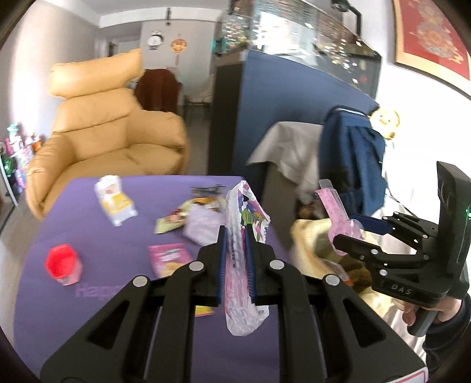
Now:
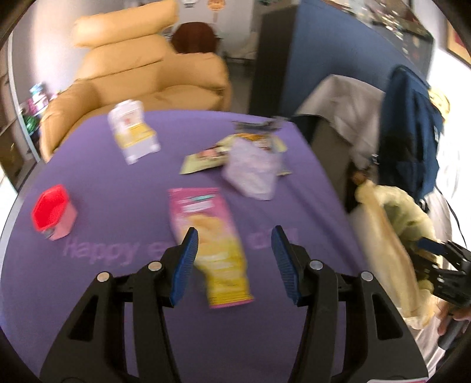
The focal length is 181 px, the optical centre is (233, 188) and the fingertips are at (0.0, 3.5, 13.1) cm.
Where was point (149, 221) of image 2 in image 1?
[138, 269]
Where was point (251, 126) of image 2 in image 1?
[204, 190]
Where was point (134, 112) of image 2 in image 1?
[114, 184]
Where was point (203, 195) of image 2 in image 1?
[173, 249]
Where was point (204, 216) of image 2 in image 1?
[175, 263]
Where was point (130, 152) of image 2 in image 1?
[115, 217]
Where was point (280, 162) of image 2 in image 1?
[225, 218]
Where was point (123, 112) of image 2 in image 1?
[106, 185]
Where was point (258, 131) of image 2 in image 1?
[209, 194]
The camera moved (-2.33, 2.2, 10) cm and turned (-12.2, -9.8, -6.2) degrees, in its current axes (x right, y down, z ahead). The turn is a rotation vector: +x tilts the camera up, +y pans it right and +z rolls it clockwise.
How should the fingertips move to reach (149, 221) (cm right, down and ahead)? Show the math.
Same point in image 1: (138, 269)
Lens distortion: too large to triangulate
Depth by eye ≈ 18.7 cm
Right of the camera ≈ -9.5 cm
Down from the camera ≈ 3.8 cm
From the fingertips = (right, down, depth) - fingertips = (-9.5, 3.8, 18.7) - (0.0, 3.5, 13.1) = (-9.5, 0.3, 5.6) cm
Would the fingertips close on that exact spot? no
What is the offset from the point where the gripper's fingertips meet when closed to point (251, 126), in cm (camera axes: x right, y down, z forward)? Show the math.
Same point in image 1: (204, 190)
Lens distortion: too large to triangulate
Depth by eye ≈ 28.9 cm
Right of the camera ≈ 3.0 cm
Down from the camera ≈ -10.3 cm
From the fingertips = (right, down, depth) - fingertips = (3.0, -10.3, 28.9) - (0.0, 3.5, 13.1) = (3.0, -13.8, 15.8) cm
Would the fingertips close on that exact spot? no
